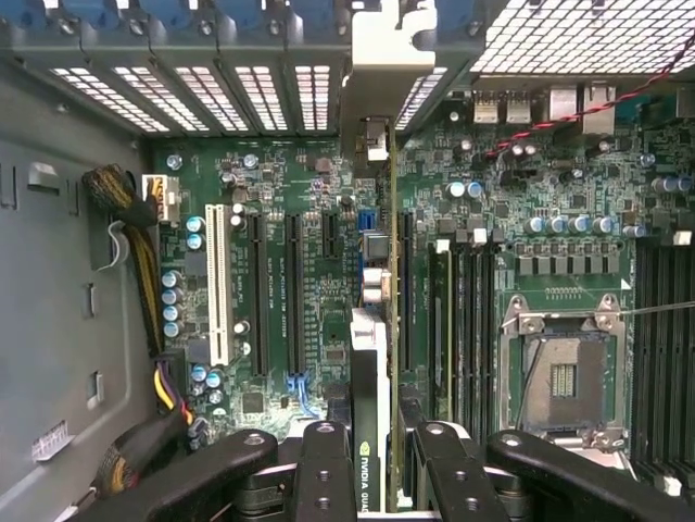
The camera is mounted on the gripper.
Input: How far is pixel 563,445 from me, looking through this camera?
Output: 0.248 meters
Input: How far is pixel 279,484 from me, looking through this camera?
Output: 0.095 meters
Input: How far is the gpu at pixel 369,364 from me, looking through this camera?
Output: 0.127 meters
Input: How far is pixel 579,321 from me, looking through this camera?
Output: 0.250 meters
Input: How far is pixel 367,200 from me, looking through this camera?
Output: 0.242 meters
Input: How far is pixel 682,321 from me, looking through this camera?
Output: 0.254 meters
